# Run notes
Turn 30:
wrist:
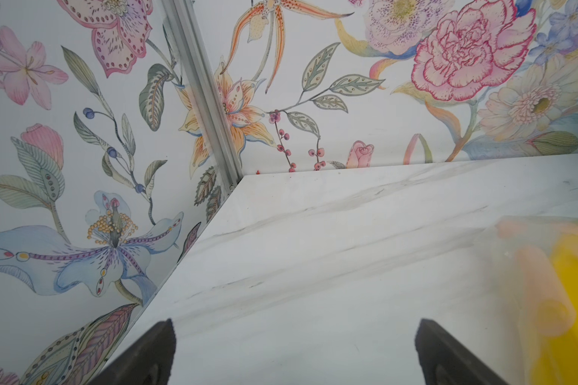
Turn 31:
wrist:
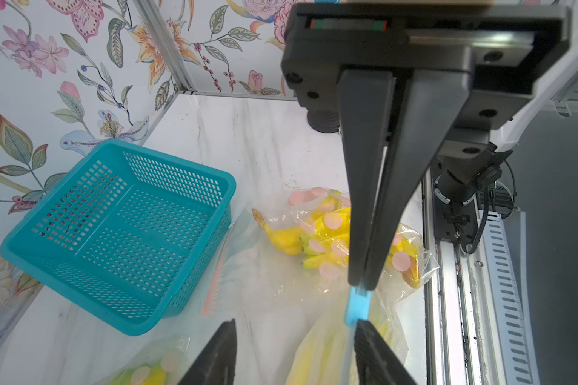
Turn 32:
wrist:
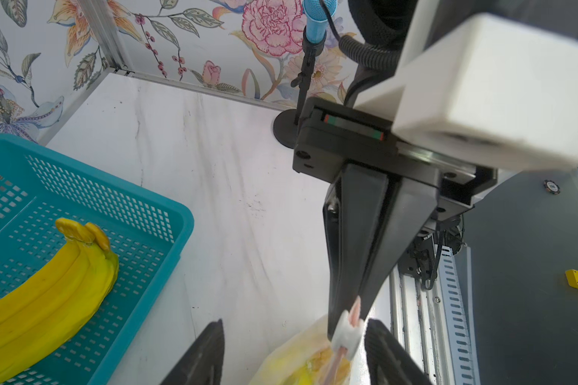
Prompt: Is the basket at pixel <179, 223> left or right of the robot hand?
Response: Left

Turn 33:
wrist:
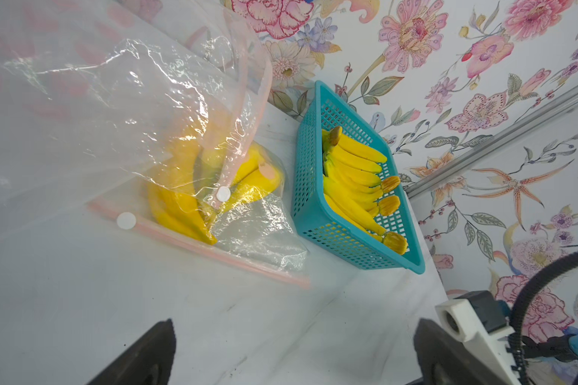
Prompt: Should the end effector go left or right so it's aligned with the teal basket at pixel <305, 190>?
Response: Right

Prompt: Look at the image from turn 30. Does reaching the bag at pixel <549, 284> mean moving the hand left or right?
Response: Right

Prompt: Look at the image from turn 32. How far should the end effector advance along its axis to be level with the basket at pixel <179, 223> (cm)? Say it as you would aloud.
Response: Twenty-five centimetres

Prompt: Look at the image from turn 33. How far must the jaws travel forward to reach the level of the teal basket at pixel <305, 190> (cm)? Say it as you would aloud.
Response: Thirty centimetres

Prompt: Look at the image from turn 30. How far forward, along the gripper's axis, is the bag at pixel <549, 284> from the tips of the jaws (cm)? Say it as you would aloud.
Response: Five centimetres

